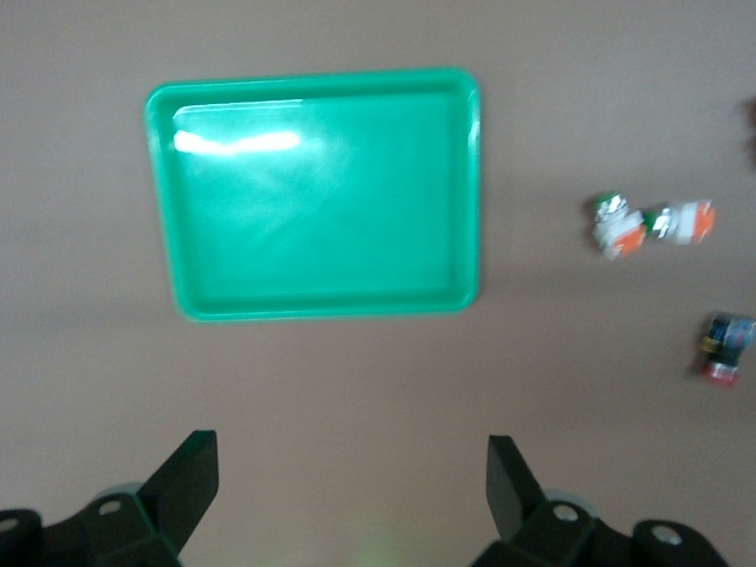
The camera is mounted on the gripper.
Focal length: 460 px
Operator: Identify whether the green tray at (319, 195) is left or right of the gripper in the image.
Robot: left
Operator: How far is the green tray displaced vertically from the end effector's aim, in the end effector frame in cm? Count up as positive.
Robot: 13.4
Operator: Please estimate how far the green tray lies ahead of the gripper tips along its pointing axis. I need it in cm.
Robot: 35.2
